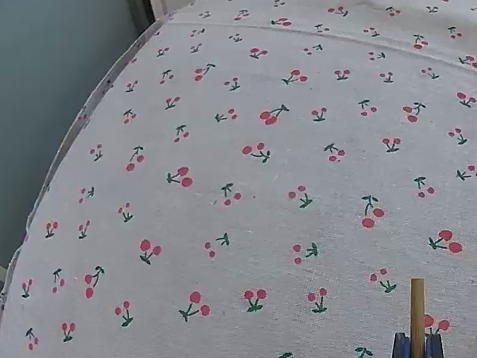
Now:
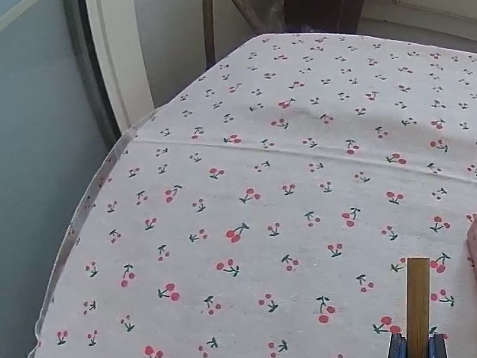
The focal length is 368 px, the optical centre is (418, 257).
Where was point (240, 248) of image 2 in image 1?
[275, 132]
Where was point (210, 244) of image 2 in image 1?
[239, 126]
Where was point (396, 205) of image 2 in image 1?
[467, 108]
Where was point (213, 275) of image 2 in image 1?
[237, 161]
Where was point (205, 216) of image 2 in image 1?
[238, 95]
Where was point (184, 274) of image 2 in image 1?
[201, 158]
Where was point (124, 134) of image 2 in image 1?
[158, 20]
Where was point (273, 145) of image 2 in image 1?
[328, 30]
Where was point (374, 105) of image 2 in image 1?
[448, 7]
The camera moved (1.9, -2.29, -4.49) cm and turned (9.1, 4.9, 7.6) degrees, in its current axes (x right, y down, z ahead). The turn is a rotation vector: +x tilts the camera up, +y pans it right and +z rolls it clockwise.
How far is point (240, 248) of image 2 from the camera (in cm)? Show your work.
Match in image 1: (275, 132)
Lens distortion: too large to triangulate
Depth ≈ 23.9 cm
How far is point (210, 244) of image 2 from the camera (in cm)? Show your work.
Match in image 1: (239, 126)
Lens distortion: too large to triangulate
Depth ≈ 23.3 cm
